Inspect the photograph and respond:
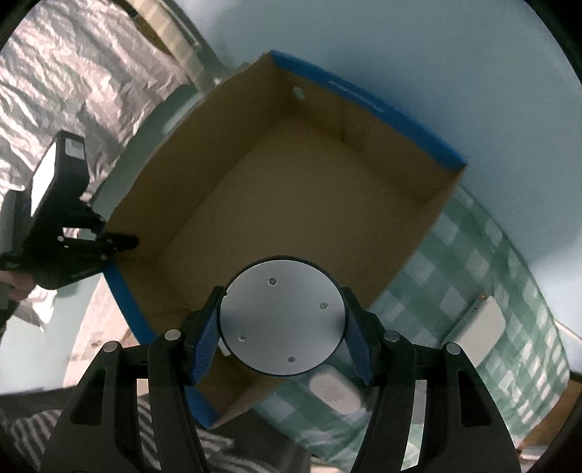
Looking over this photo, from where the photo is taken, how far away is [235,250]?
0.874ft

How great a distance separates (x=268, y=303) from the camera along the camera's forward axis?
0.098m

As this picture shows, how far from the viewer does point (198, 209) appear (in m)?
0.289

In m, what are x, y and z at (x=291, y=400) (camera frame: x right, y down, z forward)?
(0.011, 0.196, 0.223)

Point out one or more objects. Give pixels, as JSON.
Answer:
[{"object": "green checked cloth", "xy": [473, 291]}]

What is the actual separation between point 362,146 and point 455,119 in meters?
0.115

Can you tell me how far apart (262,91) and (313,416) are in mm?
395

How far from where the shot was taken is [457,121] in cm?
15.3

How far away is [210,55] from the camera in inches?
14.94

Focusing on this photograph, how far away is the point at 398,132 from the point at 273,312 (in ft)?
0.577

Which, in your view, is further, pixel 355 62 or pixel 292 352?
pixel 355 62

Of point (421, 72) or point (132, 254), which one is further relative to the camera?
point (132, 254)

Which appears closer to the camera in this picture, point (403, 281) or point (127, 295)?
point (127, 295)

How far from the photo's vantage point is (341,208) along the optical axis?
0.812ft

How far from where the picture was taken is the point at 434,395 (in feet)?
0.162

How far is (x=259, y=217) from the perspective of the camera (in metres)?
0.267

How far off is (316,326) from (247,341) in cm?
3.2

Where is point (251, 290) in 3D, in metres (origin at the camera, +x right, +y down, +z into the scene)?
(-0.014, 0.023, 0.098)
